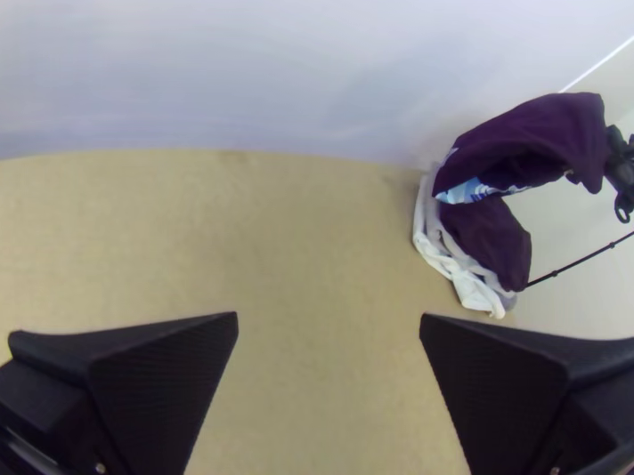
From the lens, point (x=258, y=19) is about 33.8 cm away.
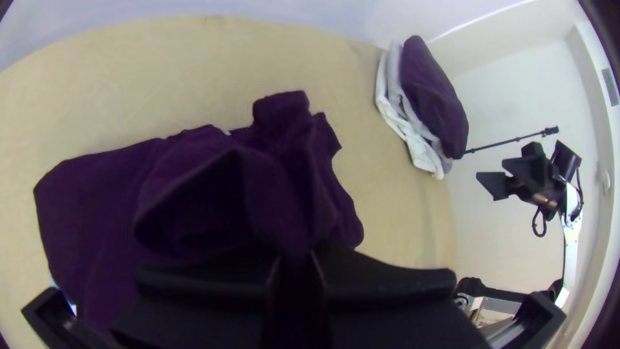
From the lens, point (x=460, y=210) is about 127.3 cm away.
